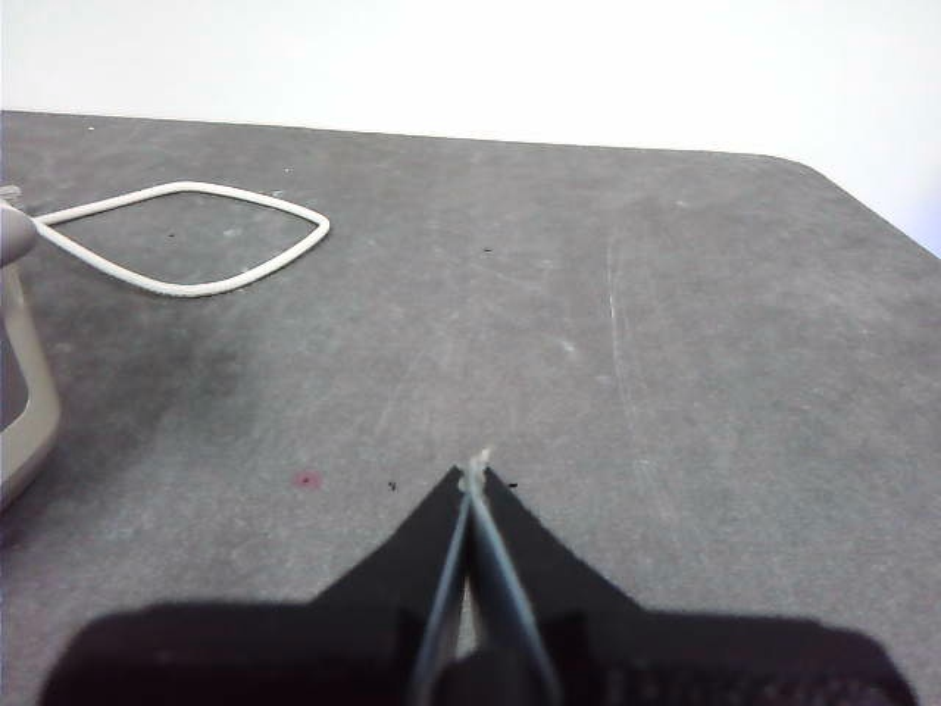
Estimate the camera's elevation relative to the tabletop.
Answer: Around 209 millimeters
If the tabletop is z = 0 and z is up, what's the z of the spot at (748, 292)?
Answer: Around 0 millimeters
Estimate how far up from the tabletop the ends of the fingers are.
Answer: Around 113 millimeters
